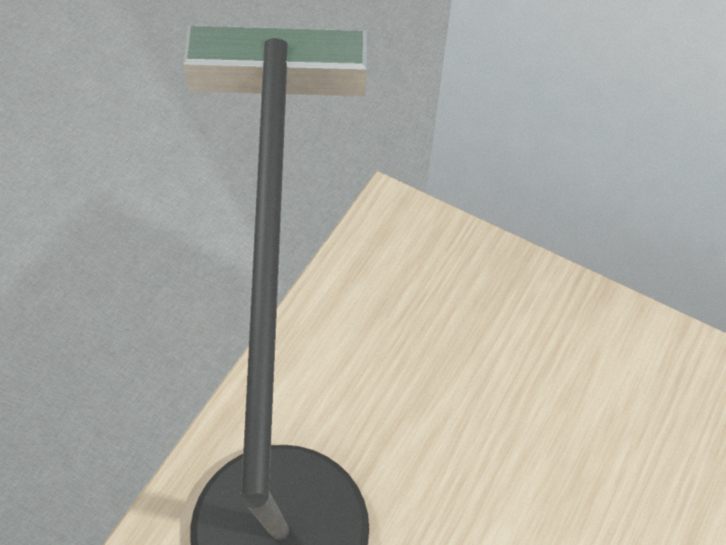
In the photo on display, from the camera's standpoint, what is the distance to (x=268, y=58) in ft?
1.65

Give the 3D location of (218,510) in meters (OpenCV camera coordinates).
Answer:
(-0.091, 0.150, 0.651)

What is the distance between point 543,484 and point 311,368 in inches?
7.00

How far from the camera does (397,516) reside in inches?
26.43

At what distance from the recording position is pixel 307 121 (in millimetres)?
2093

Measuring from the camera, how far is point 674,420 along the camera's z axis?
0.72 metres

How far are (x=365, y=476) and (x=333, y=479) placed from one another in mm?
29

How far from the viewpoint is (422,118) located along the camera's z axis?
2106 mm

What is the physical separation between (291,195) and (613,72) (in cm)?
122.1

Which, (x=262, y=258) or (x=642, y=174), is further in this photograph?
(x=642, y=174)

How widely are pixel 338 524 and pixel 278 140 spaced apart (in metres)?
0.27

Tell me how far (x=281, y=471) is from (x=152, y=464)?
1067 mm

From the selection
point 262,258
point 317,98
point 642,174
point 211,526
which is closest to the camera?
point 262,258

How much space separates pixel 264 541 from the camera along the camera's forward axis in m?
0.64

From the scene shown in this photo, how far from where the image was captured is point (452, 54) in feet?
2.92

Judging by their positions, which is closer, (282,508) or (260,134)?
(260,134)

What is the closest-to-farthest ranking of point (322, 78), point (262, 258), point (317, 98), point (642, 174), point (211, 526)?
1. point (262, 258)
2. point (322, 78)
3. point (211, 526)
4. point (642, 174)
5. point (317, 98)

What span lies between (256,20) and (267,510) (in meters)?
1.91

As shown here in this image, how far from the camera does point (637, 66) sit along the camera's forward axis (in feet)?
2.61

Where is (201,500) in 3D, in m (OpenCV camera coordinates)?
(-0.103, 0.145, 0.656)

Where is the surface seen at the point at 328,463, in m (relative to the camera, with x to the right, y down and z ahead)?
(-0.022, 0.124, 0.671)

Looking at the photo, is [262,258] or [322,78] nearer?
[262,258]

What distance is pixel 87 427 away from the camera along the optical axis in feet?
5.61
